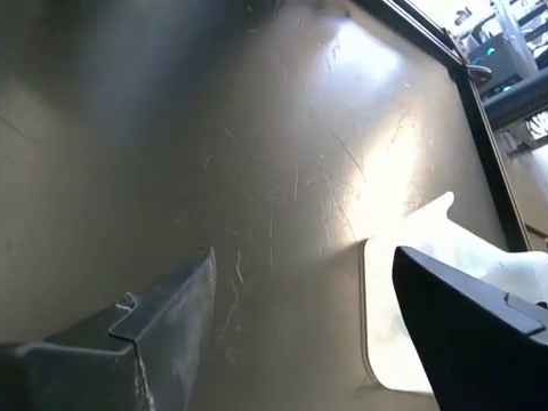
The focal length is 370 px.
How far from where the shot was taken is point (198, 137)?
26.5 cm

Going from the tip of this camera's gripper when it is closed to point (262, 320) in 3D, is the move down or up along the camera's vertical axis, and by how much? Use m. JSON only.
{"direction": "down", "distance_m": 0.057}

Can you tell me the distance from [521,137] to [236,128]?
12.208 ft

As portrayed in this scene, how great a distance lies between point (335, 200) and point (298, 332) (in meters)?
0.125

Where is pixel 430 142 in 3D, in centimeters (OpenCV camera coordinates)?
(21.3, -8.6, 49.7)

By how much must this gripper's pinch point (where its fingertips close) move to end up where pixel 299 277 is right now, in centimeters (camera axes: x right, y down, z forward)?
(0.7, 3.6, 16.5)

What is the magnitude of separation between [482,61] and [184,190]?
3346 mm

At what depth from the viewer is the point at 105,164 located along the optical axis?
217 mm

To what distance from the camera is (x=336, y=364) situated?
265 mm

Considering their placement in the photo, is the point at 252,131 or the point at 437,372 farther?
the point at 252,131

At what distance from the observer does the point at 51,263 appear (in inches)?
7.18

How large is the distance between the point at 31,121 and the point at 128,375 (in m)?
0.195

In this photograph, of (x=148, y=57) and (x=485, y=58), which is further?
(x=485, y=58)

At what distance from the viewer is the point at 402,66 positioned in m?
0.534

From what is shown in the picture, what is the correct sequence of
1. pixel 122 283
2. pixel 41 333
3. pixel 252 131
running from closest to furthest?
1. pixel 41 333
2. pixel 122 283
3. pixel 252 131

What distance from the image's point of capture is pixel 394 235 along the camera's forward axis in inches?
11.75

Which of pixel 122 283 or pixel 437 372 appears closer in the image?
pixel 437 372

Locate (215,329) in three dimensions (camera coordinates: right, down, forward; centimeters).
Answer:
(-3.5, 7.4, 22.1)

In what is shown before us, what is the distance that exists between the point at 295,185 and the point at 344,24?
0.283 metres

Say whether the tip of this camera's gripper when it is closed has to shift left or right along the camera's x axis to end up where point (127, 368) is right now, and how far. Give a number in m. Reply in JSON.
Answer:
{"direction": "left", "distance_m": 0.034}

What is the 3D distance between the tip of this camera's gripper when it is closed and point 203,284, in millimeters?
34

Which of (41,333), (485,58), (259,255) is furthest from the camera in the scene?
(485,58)

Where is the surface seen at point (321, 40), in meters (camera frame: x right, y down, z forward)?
(0.055, -0.190, 0.423)

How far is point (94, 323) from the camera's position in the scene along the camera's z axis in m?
0.064

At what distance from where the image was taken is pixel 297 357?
24.8cm

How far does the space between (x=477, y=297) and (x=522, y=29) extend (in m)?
3.805

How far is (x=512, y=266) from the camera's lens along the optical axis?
1.265ft
